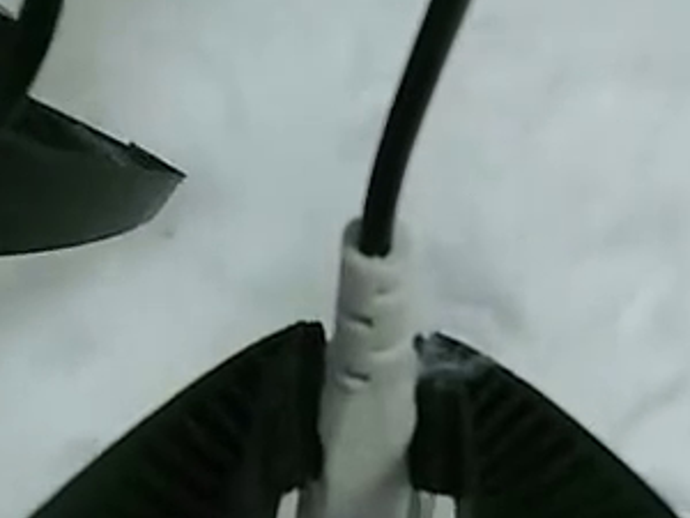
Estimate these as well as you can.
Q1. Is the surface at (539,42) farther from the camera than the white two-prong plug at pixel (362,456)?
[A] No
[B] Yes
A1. [B]

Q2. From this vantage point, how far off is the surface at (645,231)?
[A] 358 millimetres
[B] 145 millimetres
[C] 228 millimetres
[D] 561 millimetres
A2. [C]

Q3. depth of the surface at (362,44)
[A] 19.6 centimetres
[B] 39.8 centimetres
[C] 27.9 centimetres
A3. [C]

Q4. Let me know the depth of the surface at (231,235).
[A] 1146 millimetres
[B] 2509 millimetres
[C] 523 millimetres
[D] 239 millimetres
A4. [D]

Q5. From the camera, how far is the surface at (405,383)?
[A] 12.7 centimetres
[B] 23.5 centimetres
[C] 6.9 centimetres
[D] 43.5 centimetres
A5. [A]

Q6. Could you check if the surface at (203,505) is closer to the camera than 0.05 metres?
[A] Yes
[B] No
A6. [B]

